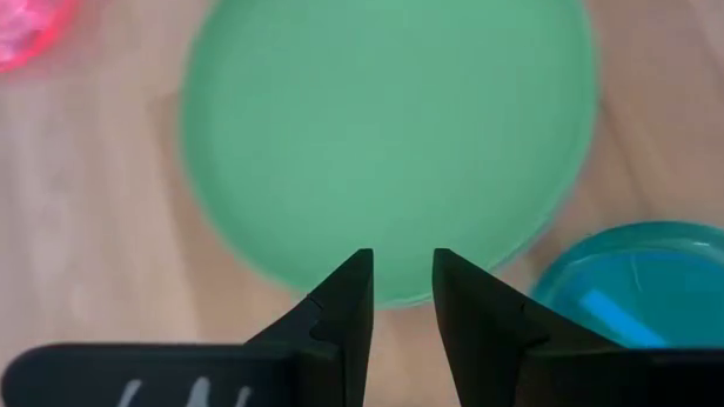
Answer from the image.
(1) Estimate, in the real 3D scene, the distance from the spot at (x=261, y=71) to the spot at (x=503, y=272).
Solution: approximately 0.200 m
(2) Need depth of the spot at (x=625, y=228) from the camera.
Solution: approximately 0.197 m
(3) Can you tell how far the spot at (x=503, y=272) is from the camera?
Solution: approximately 0.215 m
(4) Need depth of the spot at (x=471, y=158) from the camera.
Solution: approximately 0.220 m
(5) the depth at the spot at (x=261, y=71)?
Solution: approximately 0.256 m
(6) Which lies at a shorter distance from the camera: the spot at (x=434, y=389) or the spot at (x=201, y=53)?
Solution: the spot at (x=434, y=389)
